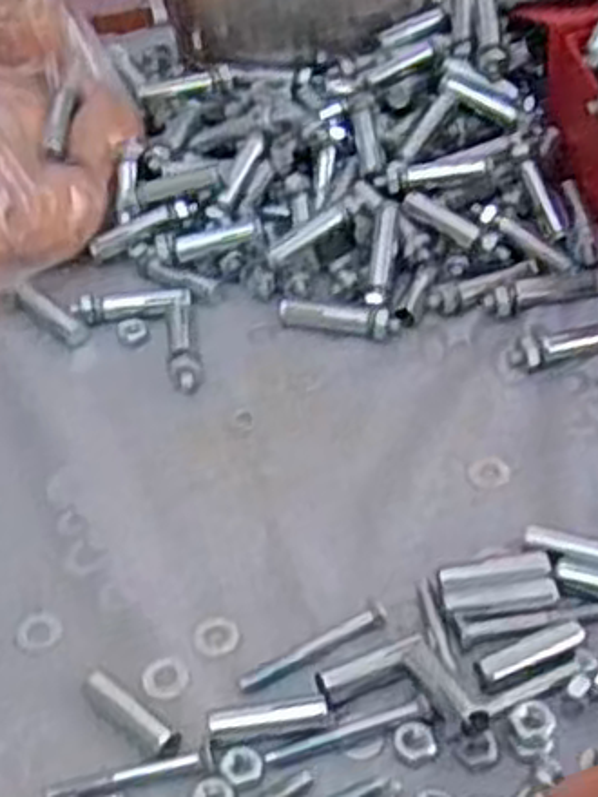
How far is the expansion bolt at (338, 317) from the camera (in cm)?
54.0
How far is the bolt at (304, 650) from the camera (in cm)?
41.6
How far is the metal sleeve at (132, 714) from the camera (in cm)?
40.0
